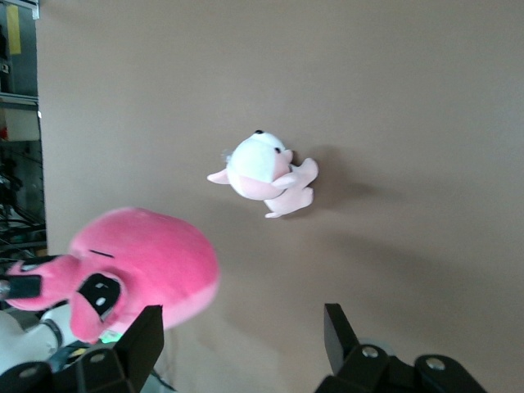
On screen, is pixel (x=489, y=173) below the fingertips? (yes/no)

No.

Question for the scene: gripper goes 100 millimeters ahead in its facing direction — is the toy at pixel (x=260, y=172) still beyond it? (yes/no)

Yes.

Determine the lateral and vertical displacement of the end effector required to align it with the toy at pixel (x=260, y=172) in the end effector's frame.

Right 9 millimeters, up 61 millimeters.

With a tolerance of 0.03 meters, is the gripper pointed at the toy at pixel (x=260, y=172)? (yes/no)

No.

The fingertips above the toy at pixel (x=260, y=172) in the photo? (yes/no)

No.

